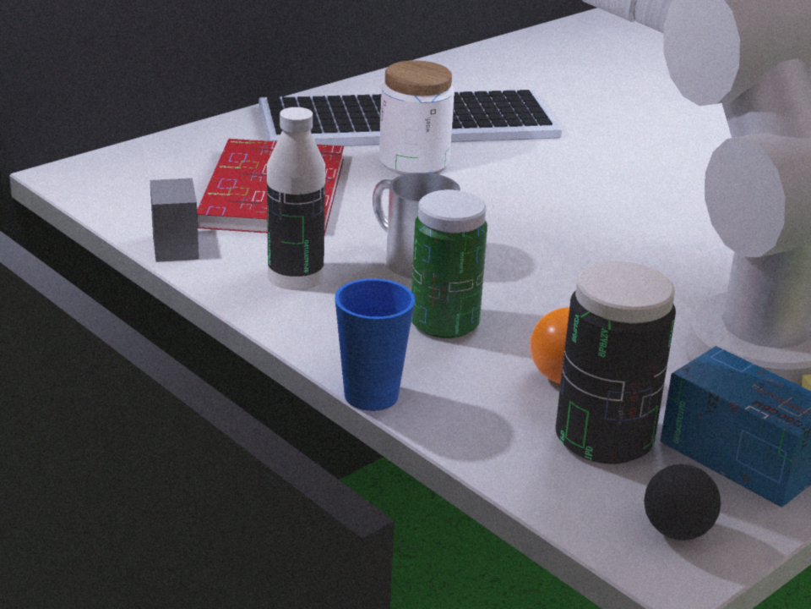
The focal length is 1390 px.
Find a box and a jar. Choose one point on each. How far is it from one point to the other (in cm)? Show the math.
Box: pixel (741, 424), depth ≈ 108.9 cm
Jar: pixel (615, 361), depth ≈ 107.3 cm
Offset across the image ≈ 11.3 cm
Depth offset = 108.9 - 107.3 = 1.6 cm
Straight-line distance = sqrt(offset across the image^2 + depth offset^2) = sqrt(11.3^2 + 1.6^2) = 11.4 cm
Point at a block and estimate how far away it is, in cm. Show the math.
Position in the image: (174, 220)
Edge pixels: (172, 179), (176, 259)
Apparent size = sqrt((176 - 172)^2 + (259 - 179)^2) = 80 px
True size ≈ 8.1 cm
Distance from the camera = focal length * true size / apparent size = 1390 * 8.1 / 80 = 140.7 cm
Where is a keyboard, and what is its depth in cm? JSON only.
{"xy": [468, 121], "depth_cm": 169.4}
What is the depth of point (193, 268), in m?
1.381
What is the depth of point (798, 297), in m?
1.206
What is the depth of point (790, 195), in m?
1.126
